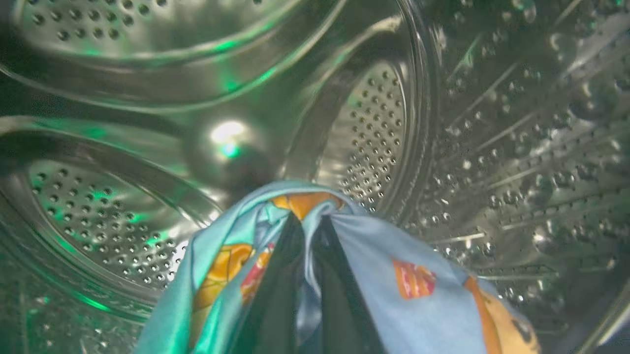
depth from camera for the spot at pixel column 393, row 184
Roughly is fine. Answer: 0.31 meters
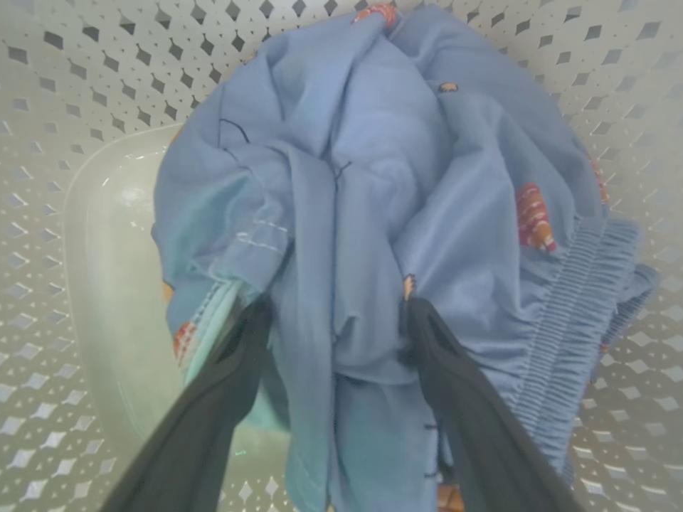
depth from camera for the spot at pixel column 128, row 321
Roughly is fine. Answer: 0.17 meters
